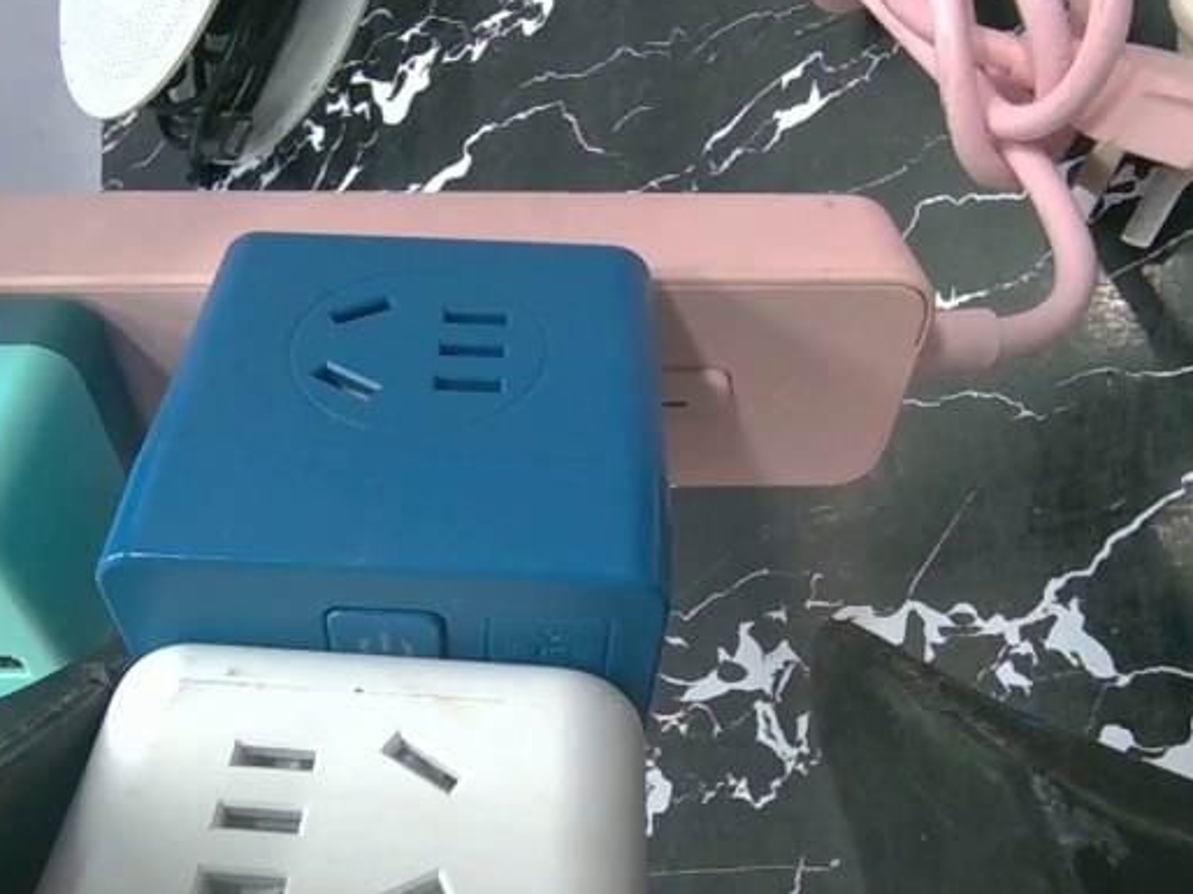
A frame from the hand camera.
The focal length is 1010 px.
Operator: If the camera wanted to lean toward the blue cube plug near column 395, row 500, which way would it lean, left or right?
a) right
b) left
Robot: b)
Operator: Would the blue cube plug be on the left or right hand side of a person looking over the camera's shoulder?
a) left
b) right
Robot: a)
